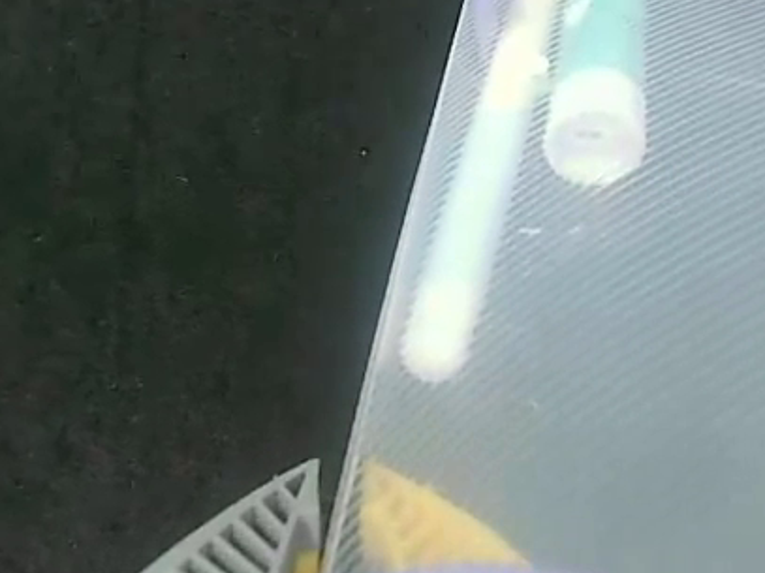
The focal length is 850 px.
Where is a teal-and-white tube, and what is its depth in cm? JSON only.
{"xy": [596, 138], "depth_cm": 18.2}
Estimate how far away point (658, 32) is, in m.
0.184
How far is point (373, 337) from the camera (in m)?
0.242
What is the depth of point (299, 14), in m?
0.226
